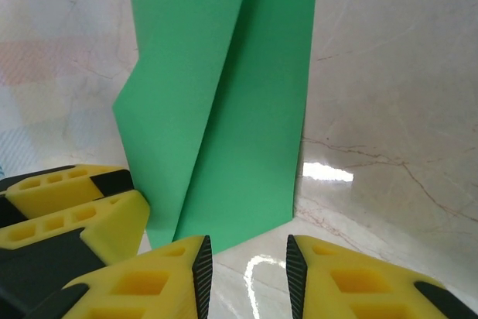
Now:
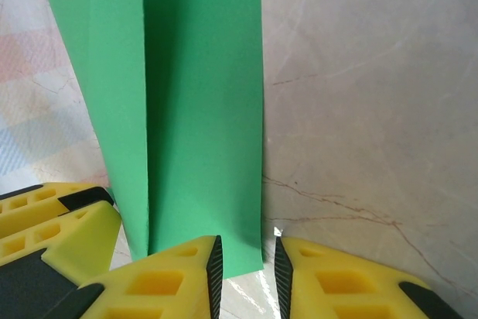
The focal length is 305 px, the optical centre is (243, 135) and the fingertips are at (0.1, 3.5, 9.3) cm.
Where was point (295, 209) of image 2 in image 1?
[325, 162]
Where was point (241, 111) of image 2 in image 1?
[290, 82]
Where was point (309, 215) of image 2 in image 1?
[336, 166]
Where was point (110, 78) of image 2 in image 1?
[181, 57]
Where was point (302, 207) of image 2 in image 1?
[330, 160]
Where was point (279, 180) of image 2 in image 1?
[314, 138]
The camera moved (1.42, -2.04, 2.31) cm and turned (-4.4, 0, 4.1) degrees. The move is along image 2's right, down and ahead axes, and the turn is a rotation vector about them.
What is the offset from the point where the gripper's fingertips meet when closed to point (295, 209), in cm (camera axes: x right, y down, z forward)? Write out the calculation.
Match in image 1: (325, 162)
Lens distortion: small
With the camera's turn undone = (325, 162) rotated by (4.4, 0, -4.1) degrees = (326, 133)
Shift in y = 133 - 209 = -76 px
Pixels from centre = 133 - 135 = -2 px
Depth = (focal length · move down - pixels from centre · move ahead) / shift = (305 · (-2.04) - (-2) · 2.31) / (-76) = (-622.2 - (-4.62)) / (-76) = -617.58 / (-76) = 8.1 cm
Right of the camera = (x - centre x) · depth / focal length = (295 - 243) · 8.1 / 305 = 1.4 cm
Down from the camera = (y - centre y) · depth / focal length = (209 - 135) · 8.1 / 305 = 2.0 cm
From the fingertips = (right, down, depth) - fingertips = (1.4, 2.0, 8.1) - (0.1, 3.5, 9.3) = (1.3, -1.5, -1.2) cm
Between the fingers? no
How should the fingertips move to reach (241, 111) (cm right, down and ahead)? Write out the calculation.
Match in image 1: (290, 82)
Lens distortion: small
With the camera's turn undone = (290, 82) rotated by (4.4, 0, -4.1) degrees = (286, 54)
Shift in y = 54 - 111 = -57 px
Pixels from centre = 54 - 135 = -81 px
Depth = (focal length · move down - pixels from centre · move ahead) / shift = (305 · (-2.04) - (-81) · 2.31) / (-57) = (-622.2 - (-187.11)) / (-57) = -435.09 / (-57) = 7.6 cm
Right of the camera = (x - centre x) · depth / focal length = (241 - 243) · 7.6 / 305 = 0.0 cm
Down from the camera = (y - centre y) · depth / focal length = (111 - 135) · 7.6 / 305 = -0.6 cm
From the fingertips = (right, down, depth) - fingertips = (0.0, -0.6, 7.6) - (0.1, 3.5, 9.3) = (-0.1, -4.1, -1.7) cm
Between the fingers? no
